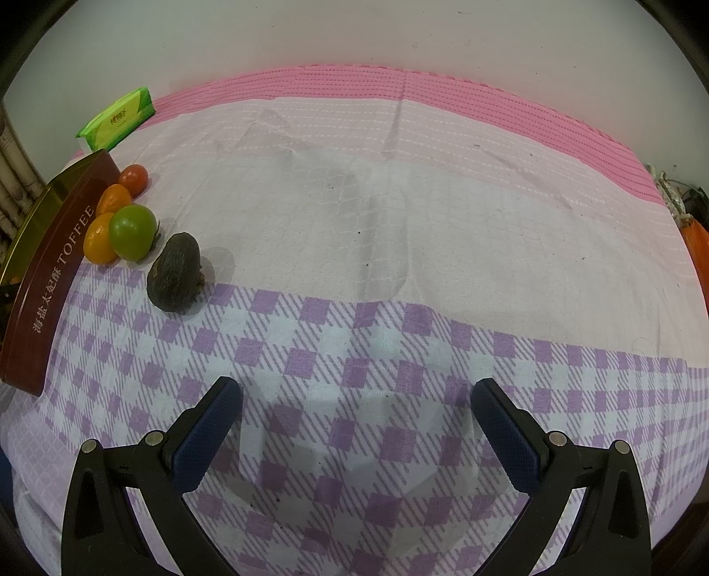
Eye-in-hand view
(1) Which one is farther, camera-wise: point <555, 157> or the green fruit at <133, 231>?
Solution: Point <555, 157>.
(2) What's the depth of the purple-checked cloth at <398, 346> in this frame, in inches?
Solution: About 4.3 in.
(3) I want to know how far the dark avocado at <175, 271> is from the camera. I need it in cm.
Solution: About 10.7 cm.
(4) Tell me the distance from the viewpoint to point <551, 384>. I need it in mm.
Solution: About 109 mm.
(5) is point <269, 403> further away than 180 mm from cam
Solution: Nope.
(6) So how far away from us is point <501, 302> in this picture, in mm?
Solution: About 129 mm.
